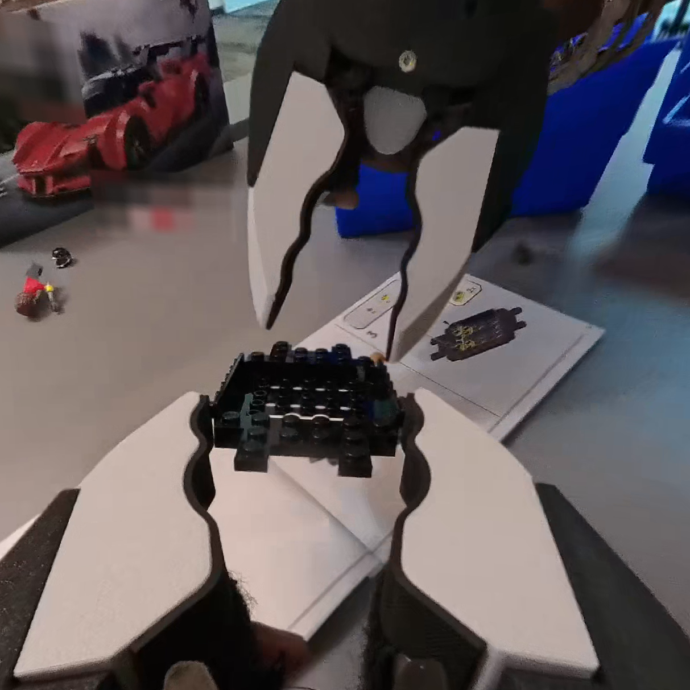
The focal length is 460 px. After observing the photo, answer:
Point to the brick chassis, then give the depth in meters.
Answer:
(306, 413), 0.139 meters

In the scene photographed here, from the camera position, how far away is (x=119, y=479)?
86 mm

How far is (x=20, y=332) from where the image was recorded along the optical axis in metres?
0.31

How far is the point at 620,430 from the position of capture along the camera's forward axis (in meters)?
0.23

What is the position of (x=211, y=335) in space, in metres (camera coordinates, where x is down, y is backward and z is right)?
(-0.002, -0.294, -0.088)

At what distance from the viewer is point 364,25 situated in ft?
0.57

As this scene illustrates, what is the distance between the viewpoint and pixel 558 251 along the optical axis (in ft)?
1.13

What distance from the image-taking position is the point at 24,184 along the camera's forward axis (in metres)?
0.39

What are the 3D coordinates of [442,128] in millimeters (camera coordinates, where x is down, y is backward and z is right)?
(-78, -197, 35)

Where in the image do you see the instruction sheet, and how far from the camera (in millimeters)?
(522,358), 266 millimeters

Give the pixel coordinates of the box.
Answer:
[67, 103]

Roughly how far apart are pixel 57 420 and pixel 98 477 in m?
0.20

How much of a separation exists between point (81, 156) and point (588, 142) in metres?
0.40

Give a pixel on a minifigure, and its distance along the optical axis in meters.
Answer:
[34, 292], 0.323 meters

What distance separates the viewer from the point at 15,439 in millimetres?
234

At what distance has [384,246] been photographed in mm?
363
